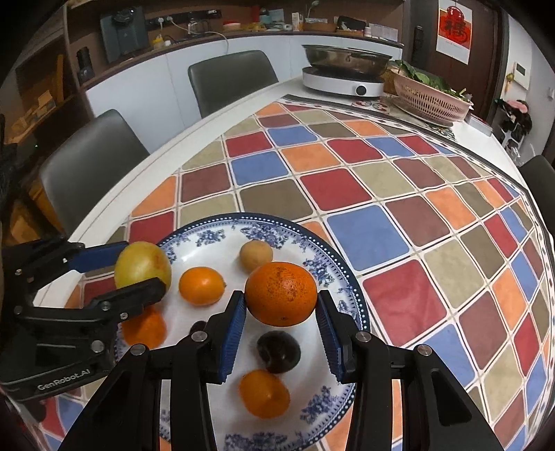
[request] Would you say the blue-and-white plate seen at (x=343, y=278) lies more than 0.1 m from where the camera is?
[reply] Yep.
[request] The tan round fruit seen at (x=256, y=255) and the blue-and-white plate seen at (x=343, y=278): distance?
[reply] 0.072 m.
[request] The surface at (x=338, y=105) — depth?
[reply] 0.430 m.
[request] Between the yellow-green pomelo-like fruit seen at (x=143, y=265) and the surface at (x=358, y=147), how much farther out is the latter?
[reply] 0.177 m.
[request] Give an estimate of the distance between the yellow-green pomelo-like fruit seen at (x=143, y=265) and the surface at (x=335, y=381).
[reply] 0.154 m.
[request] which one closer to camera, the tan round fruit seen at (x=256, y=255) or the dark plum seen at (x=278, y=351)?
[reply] The dark plum.
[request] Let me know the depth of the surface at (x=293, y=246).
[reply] 0.187 m.
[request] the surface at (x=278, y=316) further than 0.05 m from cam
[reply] Yep.
